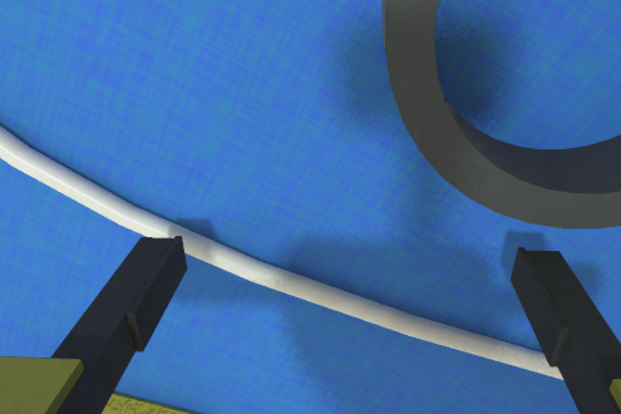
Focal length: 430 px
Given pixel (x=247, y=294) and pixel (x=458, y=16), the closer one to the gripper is pixel (x=247, y=294).
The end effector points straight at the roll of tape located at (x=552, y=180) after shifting 5.0cm right and 2.8cm up.
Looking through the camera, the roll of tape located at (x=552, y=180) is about 10.6cm away.
